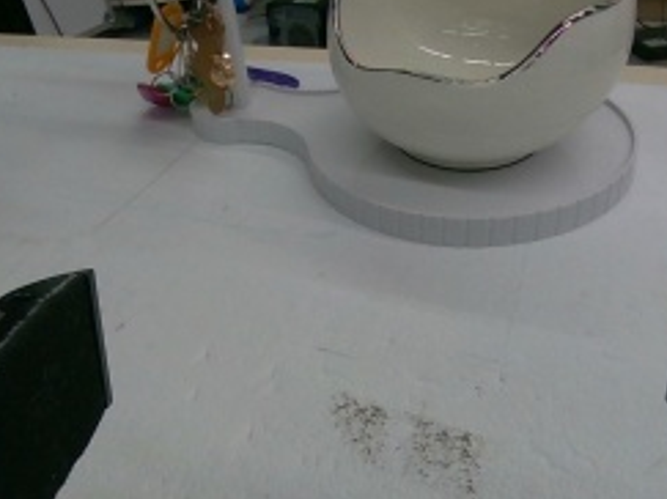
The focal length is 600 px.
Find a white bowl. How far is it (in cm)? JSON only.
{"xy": [484, 26], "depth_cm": 31.2}
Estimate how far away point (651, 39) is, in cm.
194.1
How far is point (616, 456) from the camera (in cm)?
18.0
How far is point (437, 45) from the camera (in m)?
0.32
